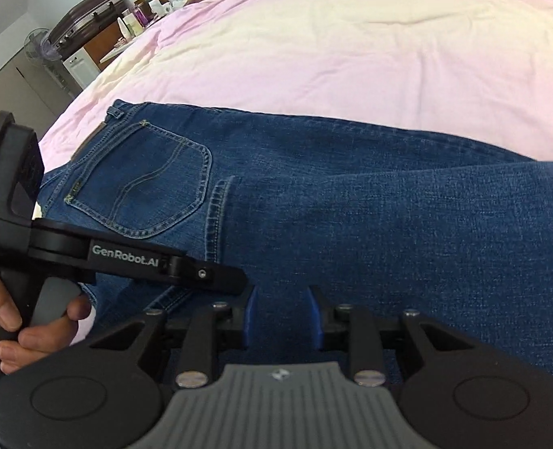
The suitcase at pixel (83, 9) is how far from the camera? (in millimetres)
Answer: 1080 millimetres
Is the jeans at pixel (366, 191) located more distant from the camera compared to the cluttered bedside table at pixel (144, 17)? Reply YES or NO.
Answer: NO
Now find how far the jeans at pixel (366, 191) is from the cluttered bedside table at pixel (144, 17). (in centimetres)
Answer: 158.9 centimetres
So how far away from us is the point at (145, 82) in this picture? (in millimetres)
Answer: 479 millimetres
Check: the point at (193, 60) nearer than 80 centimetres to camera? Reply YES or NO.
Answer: YES
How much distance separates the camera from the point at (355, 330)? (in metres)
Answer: 0.079 metres
